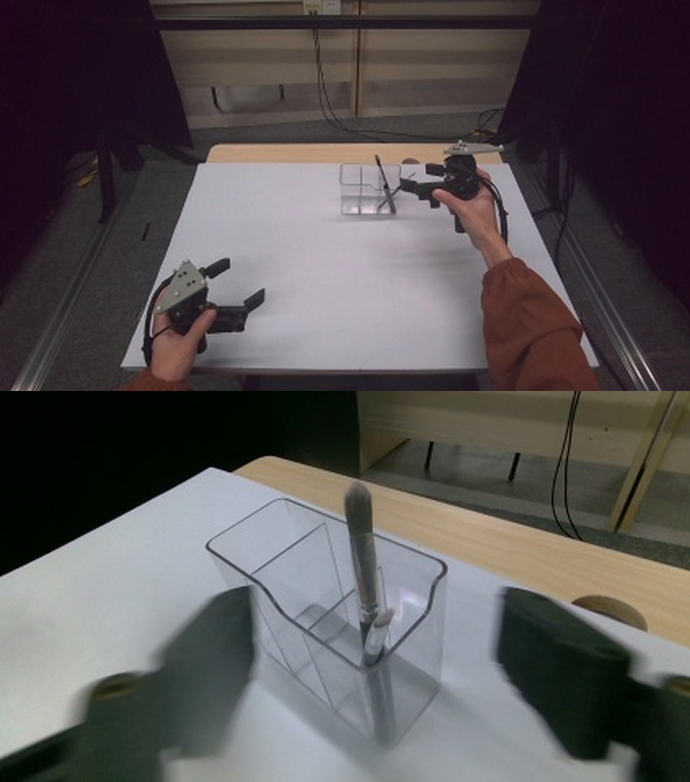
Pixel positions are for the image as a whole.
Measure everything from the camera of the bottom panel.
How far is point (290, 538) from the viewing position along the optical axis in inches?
9.48

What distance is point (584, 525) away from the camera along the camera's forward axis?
1.279 metres

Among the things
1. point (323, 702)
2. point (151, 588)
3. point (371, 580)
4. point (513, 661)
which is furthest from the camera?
point (151, 588)

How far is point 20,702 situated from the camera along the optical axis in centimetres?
27.2

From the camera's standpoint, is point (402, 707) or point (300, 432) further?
point (300, 432)

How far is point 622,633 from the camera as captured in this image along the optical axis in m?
0.226

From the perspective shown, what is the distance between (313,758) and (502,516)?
1.390m

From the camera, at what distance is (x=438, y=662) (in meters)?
0.195

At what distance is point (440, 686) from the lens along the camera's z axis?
0.218 m

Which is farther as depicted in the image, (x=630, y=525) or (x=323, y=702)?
(x=630, y=525)

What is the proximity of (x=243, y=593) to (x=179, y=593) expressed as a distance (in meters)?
0.277

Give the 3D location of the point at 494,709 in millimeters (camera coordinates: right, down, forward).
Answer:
(88, 72, 206)

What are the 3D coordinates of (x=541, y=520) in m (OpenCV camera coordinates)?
(0.757, -0.251, 1.341)

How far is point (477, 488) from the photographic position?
157.3cm

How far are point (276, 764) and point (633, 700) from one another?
0.622 feet

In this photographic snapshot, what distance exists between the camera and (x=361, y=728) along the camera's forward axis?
0.652ft

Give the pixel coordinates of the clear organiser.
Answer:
(326, 611)

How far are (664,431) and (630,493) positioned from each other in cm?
21.4
